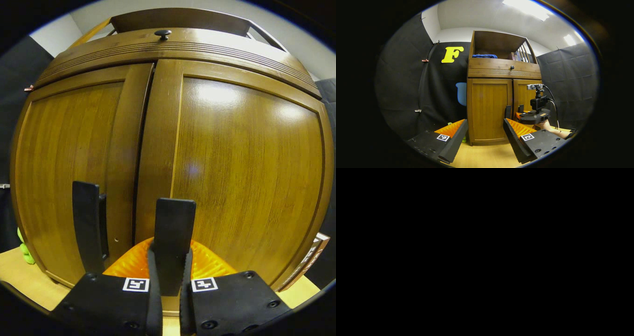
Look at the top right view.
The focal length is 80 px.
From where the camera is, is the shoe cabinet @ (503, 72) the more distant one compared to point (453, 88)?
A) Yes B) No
B
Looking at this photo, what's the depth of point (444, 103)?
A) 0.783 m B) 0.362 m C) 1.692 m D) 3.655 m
A
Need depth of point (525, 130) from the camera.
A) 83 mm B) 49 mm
A
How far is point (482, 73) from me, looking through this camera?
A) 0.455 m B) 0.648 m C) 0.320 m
A
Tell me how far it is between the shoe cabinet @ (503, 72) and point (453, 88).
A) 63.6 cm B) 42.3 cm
A
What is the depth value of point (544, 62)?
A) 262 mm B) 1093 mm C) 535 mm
B
